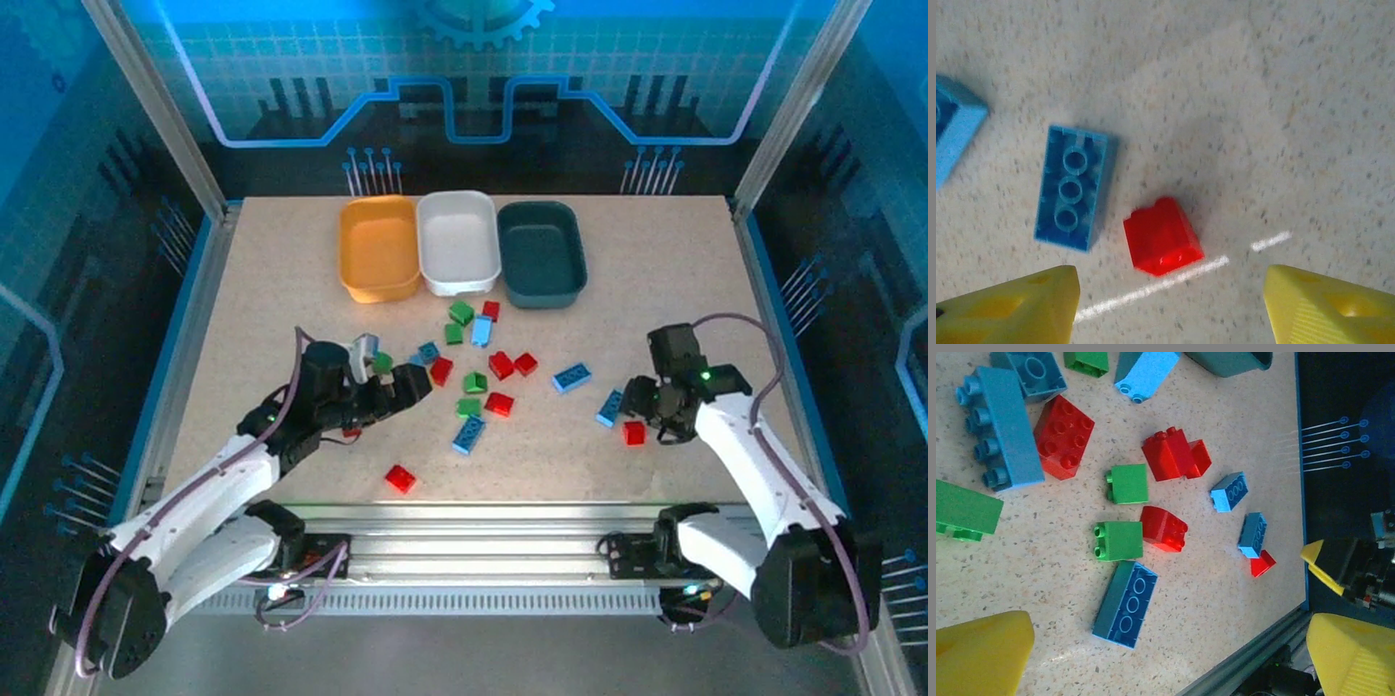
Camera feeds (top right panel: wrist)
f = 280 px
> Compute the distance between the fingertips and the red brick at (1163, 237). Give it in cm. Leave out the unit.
5.1
